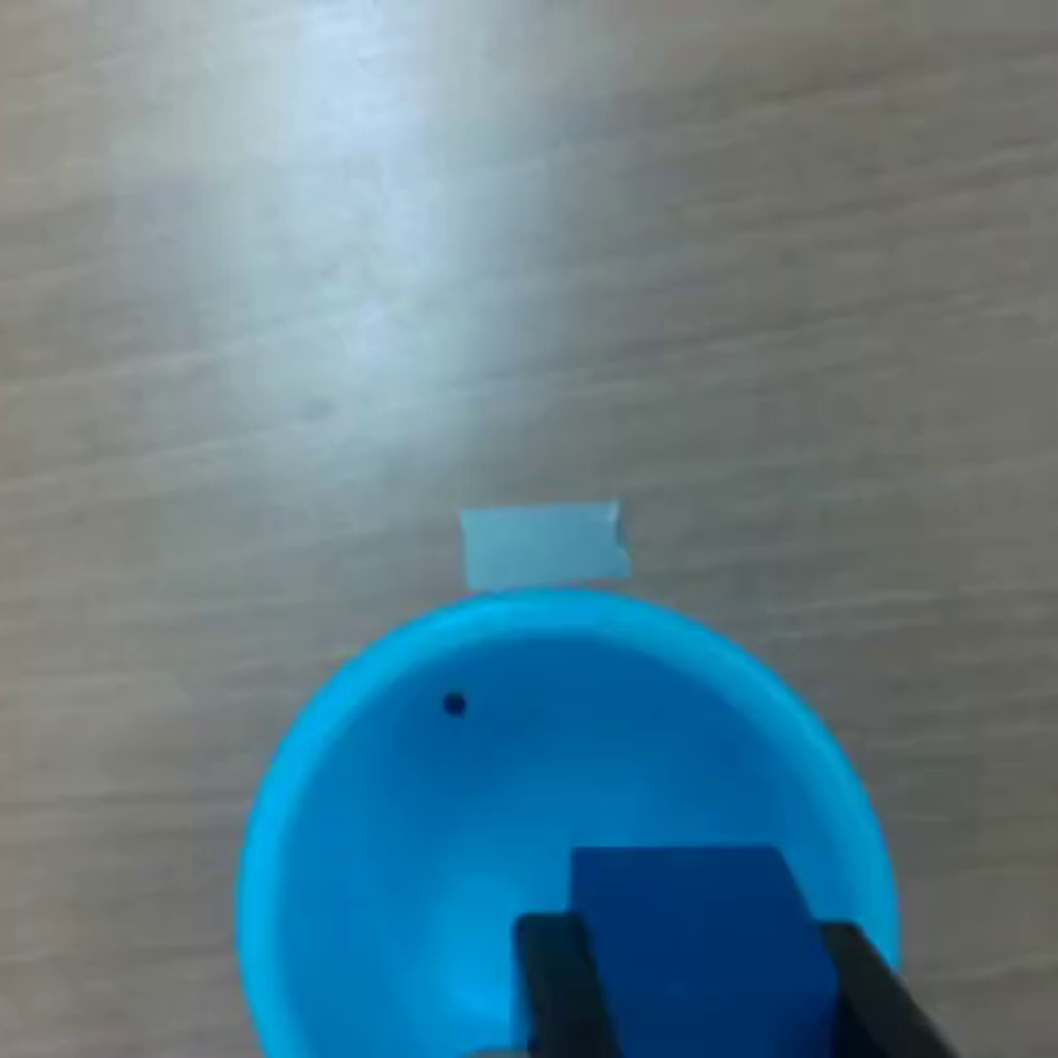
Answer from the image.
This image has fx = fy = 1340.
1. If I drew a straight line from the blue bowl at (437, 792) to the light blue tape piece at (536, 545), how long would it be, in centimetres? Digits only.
5.5
